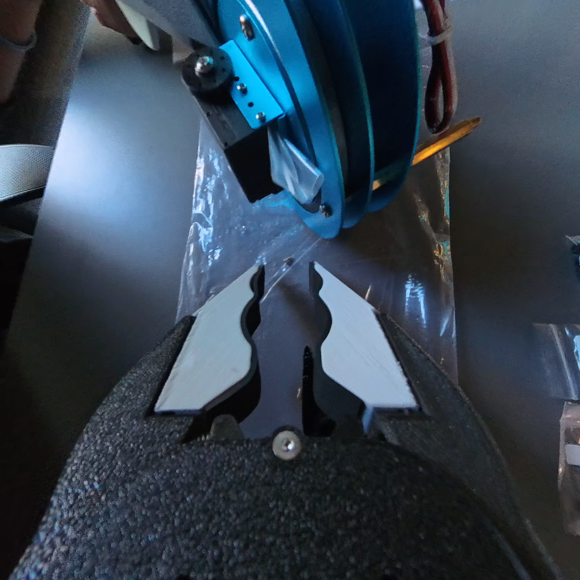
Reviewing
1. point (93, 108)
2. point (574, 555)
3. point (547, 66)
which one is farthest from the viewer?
point (93, 108)

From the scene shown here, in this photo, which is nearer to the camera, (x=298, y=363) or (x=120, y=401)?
(x=120, y=401)

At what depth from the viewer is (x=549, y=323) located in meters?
0.141

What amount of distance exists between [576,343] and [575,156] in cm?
11.7

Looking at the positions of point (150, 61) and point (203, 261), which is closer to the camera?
point (203, 261)

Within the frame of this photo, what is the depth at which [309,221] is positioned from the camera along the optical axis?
0.465 ft

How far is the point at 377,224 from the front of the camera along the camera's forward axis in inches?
6.32

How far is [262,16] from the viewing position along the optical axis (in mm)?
69

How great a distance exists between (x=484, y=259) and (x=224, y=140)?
161 mm

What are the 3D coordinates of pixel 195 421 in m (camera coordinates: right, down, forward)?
(-0.024, 0.033, 0.061)

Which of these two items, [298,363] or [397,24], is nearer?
[397,24]

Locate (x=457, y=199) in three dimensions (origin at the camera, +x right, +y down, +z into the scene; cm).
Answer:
(10.8, -5.9, 15.8)

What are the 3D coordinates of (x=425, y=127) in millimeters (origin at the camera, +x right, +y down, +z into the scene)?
(93, -111, 166)

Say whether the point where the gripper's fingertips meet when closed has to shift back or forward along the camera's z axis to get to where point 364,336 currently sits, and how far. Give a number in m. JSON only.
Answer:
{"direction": "back", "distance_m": 0.069}

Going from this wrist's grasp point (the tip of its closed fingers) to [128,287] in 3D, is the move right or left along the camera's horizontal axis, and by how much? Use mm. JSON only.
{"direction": "left", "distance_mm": 113}

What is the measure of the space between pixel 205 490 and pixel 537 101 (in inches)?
10.61

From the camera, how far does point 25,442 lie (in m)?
0.162

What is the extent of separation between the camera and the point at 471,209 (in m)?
0.156

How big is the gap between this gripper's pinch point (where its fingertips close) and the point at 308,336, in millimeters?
47

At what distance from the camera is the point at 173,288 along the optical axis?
0.168m

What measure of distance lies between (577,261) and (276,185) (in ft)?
0.599

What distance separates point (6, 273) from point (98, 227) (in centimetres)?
20.5

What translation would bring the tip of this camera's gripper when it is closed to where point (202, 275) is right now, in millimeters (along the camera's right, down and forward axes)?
(-59, 5, 15)

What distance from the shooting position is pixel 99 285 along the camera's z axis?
0.174m

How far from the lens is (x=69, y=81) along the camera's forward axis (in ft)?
3.794

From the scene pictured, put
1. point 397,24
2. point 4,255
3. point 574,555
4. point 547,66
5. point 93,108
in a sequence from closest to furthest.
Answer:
point 397,24 < point 574,555 < point 547,66 < point 93,108 < point 4,255

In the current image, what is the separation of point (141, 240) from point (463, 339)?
22.3cm
